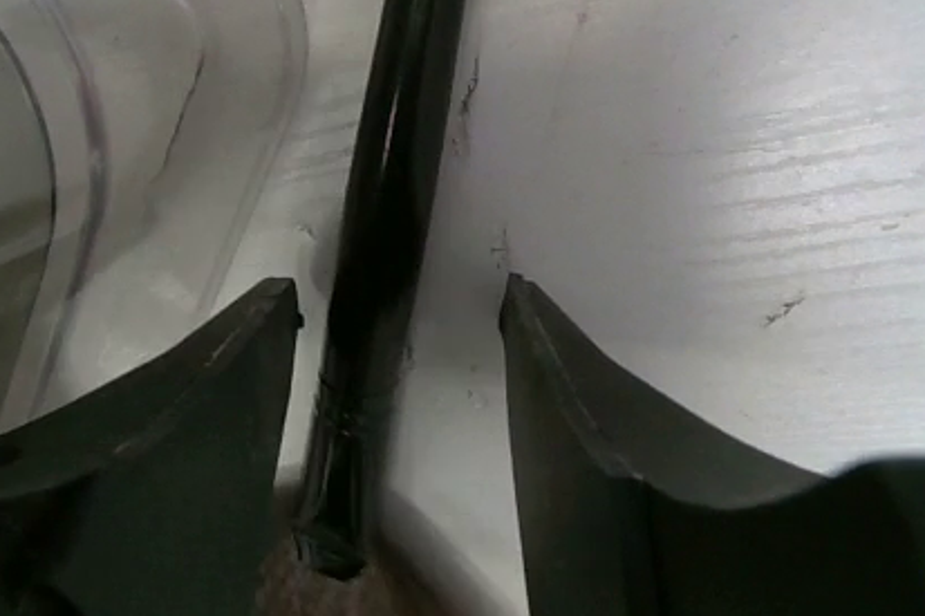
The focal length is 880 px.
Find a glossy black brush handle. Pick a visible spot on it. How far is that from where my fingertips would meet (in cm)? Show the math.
Where the fingertips would meet: at (398, 303), depth ≈ 14.9 cm
Glossy black brush handle: at (417, 48), depth ≈ 12.9 cm
Ahead = object depth - fingertip depth = 12.9 - 14.9 = -2.0 cm
Right of the fingertips ≈ 0.4 cm
Down from the fingertips ≈ -4.0 cm
Total distance = √(ahead² + right² + down²) = √((-2.0)² + 0.4² + (-4.0)²) = 4.5 cm
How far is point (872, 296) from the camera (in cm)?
13.5
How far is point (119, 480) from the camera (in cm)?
6.9
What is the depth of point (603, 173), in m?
0.139
